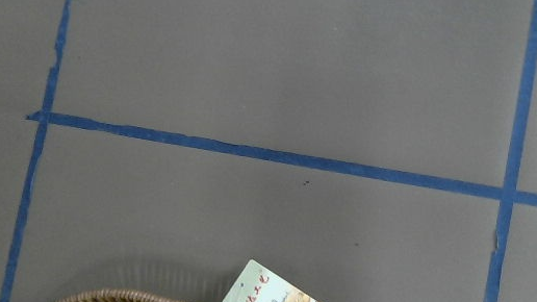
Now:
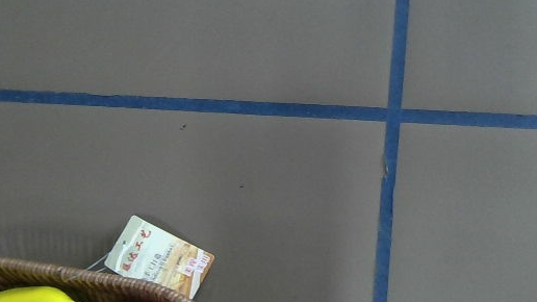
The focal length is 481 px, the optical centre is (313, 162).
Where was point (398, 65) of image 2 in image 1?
[515, 149]
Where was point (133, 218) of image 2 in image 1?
[251, 262]
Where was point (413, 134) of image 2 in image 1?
[526, 216]
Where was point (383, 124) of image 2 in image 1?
[497, 202]
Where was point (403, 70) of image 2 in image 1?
[520, 154]
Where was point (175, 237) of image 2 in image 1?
[290, 285]
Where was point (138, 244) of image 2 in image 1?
[257, 288]
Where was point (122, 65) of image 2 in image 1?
[254, 117]
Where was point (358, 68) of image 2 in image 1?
[478, 147]
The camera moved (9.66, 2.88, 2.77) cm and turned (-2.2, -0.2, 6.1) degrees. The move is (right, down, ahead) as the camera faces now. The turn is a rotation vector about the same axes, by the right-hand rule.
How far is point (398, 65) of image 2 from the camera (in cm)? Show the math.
Match in image 1: (515, 149)
Lens distortion: small
Corrected for the turn = (515, 149) rotated by (2.2, 0.2, -6.1) degrees = (514, 109)
Disparity in x = 514 - 398 = 116 px
Pixels from centre = 514 - 313 = 201 px
Depth = (focal length × move right - pixels from centre × move ahead) / disparity = (481 × 9.66 - 201 × 2.77) / 116 = (4646.46 - 556.77) / 116 = 4089.69 / 116 = 35.3 cm
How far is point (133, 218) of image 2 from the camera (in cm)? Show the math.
Match in image 1: (251, 262)
Lens distortion: small
Corrected for the turn = (251, 262) rotated by (2.2, 0.2, -6.1) degrees = (263, 249)
Disparity in x = 263 - 133 = 130 px
Pixels from centre = 263 - 313 = -50 px
Depth = (focal length × move right - pixels from centre × move ahead) / disparity = (481 × 9.66 - (-50) × 2.77) / 130 = (4646.46 - (-138.5)) / 130 = 4784.96 / 130 = 36.8 cm
